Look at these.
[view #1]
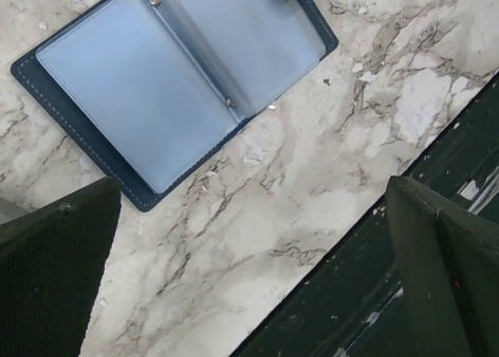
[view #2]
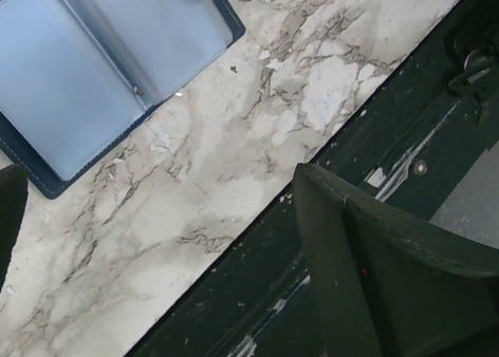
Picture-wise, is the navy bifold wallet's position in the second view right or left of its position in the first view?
left
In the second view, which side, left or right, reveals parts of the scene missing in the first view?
right
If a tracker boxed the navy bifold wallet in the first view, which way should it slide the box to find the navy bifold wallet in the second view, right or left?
left
